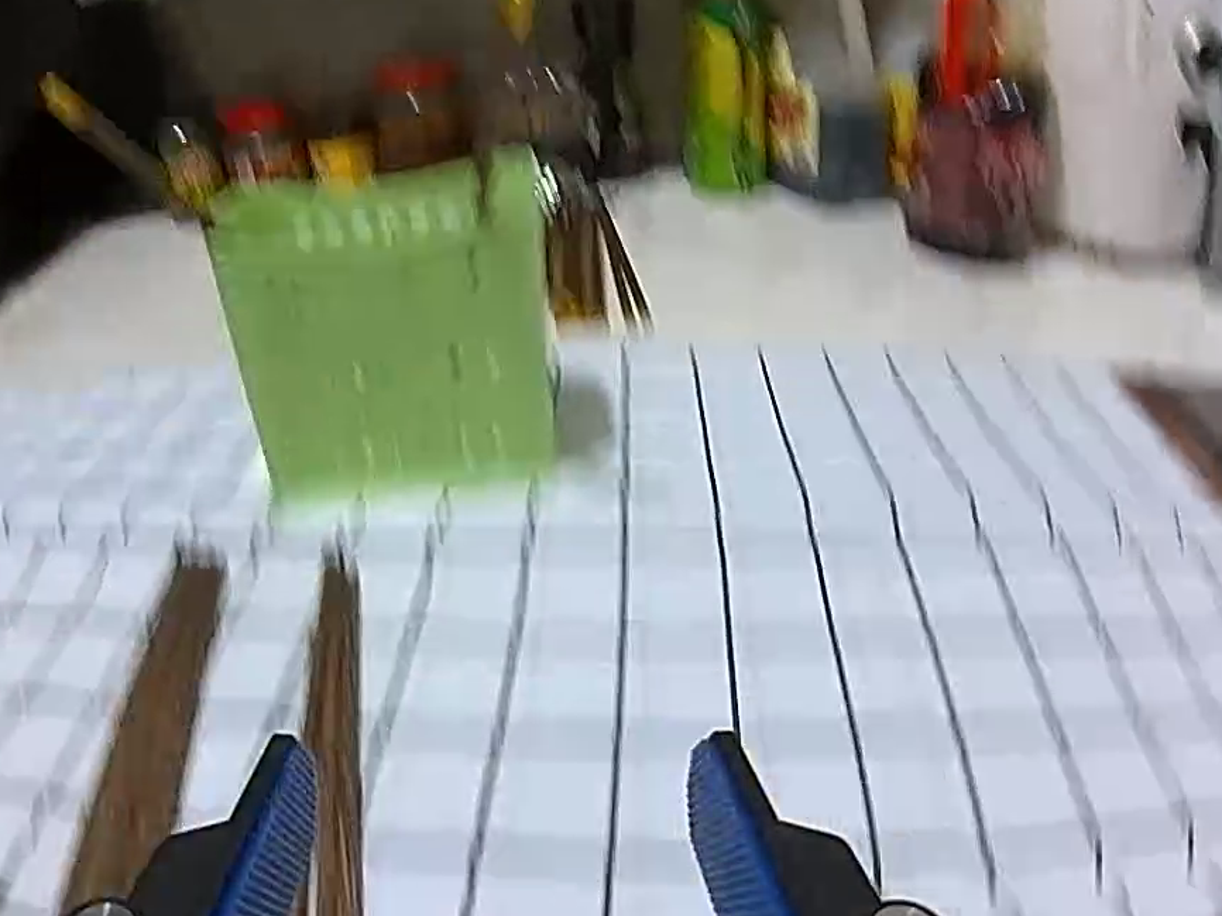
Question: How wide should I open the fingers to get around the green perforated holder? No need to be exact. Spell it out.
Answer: Thirteen centimetres.

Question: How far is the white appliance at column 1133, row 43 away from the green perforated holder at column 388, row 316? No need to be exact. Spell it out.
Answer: Sixty-four centimetres.

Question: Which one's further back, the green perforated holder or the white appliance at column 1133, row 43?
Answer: The white appliance.

